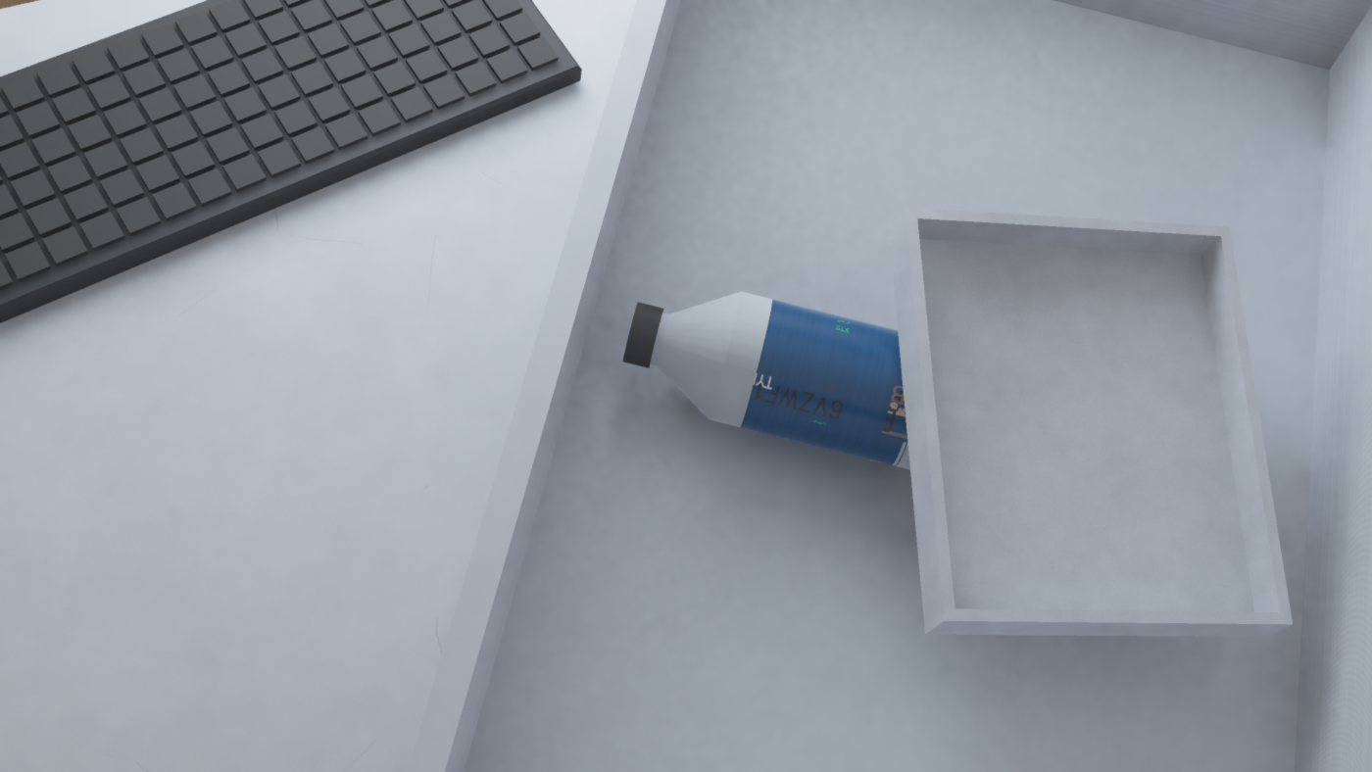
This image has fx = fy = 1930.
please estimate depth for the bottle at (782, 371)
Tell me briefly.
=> It's about 902 millimetres away.
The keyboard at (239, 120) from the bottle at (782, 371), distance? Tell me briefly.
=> roughly 314 millimetres
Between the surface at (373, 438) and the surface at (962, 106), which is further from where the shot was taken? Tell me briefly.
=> The surface at (962, 106) is more distant.
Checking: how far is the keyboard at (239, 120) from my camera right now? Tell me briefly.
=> 987 millimetres, roughly.
